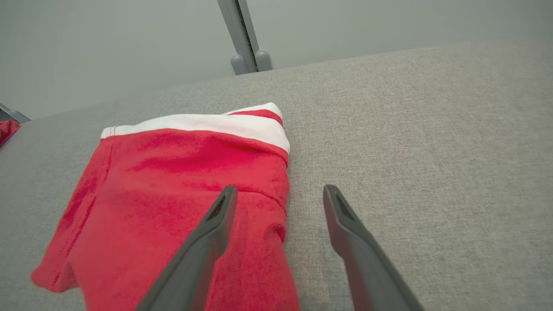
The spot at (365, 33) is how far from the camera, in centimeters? 53.0 cm
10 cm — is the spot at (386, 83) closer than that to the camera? no
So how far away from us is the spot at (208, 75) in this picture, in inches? 25.7 in
